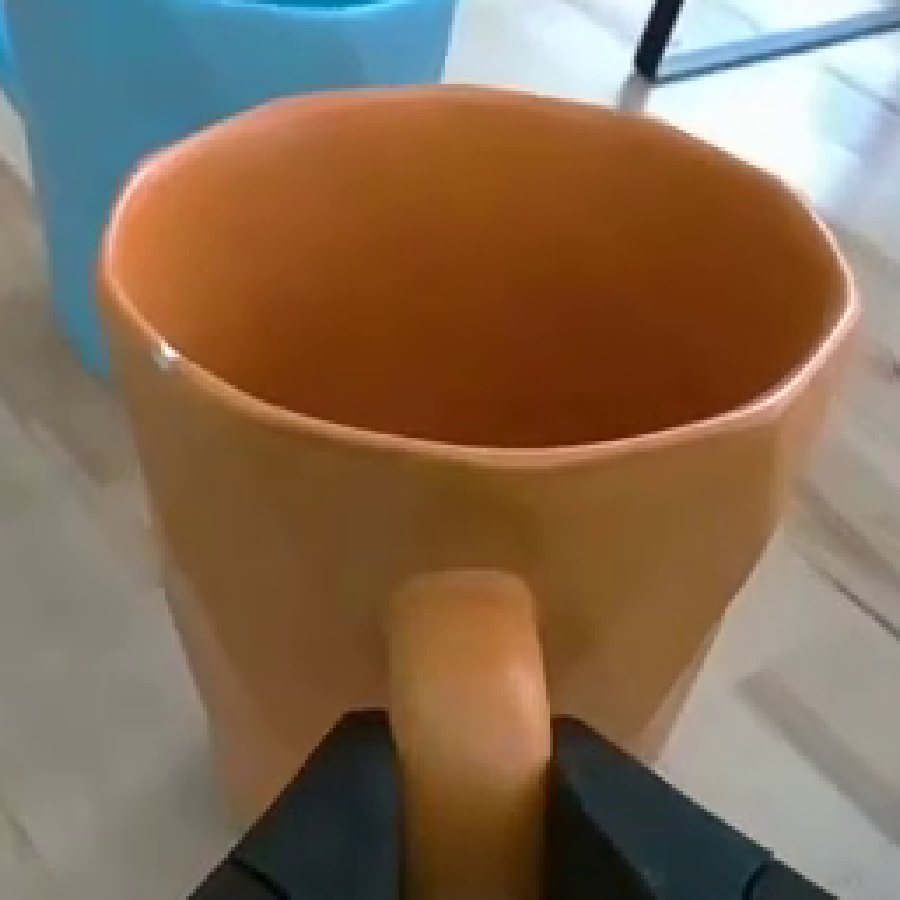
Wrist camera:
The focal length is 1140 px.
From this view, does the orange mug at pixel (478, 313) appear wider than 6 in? nope
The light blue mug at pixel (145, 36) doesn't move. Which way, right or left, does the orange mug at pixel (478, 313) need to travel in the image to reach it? left
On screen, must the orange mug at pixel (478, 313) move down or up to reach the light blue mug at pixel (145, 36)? up
